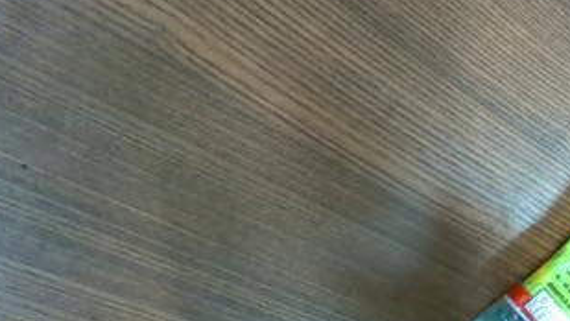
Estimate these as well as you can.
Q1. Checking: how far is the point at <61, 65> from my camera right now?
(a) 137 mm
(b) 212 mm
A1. (b) 212 mm

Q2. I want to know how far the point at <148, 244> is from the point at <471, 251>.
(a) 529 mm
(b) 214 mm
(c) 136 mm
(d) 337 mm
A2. (c) 136 mm

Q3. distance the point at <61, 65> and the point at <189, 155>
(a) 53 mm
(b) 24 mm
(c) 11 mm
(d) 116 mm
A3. (a) 53 mm

